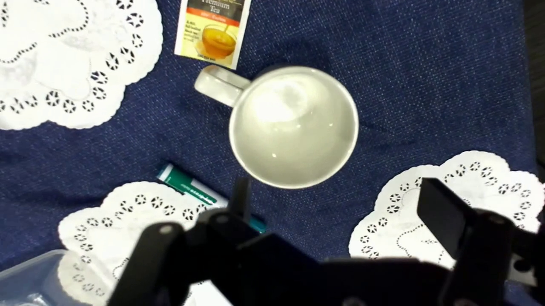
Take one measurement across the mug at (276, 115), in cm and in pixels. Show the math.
Actual span ≈ 9.3 cm
Edges: (276, 66), (276, 186)
Span in pixels = 186 − 66 = 120 px
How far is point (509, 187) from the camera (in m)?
0.37
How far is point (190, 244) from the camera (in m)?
0.11
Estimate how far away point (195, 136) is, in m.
0.32
